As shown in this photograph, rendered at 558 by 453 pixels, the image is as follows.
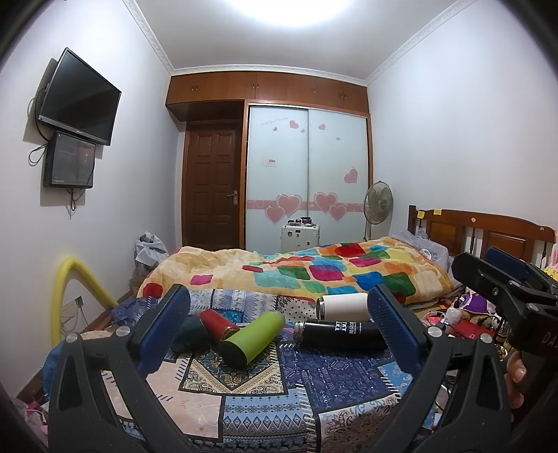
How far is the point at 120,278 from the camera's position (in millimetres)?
1366

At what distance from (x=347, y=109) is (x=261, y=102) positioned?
3.503 feet

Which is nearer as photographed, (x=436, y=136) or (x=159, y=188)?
(x=436, y=136)

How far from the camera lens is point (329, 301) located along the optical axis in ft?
1.591

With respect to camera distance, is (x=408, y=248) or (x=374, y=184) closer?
(x=408, y=248)

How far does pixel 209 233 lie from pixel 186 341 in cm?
267.5

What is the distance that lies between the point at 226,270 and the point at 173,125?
2.525 meters

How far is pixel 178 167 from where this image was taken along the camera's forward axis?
2758 millimetres

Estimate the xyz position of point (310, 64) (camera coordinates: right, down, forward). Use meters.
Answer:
(0.375, -1.936, 2.055)

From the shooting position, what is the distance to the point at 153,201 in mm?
2100

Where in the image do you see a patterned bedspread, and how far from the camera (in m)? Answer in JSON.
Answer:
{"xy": [279, 387], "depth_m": 0.288}

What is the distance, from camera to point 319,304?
493 mm

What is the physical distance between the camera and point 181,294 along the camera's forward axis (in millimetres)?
100

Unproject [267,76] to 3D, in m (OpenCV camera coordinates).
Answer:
(-0.149, -1.794, 2.149)

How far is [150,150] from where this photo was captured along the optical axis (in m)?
1.896

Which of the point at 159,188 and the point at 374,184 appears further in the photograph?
the point at 159,188

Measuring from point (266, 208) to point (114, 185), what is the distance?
1.577m

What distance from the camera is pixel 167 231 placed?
8.327ft
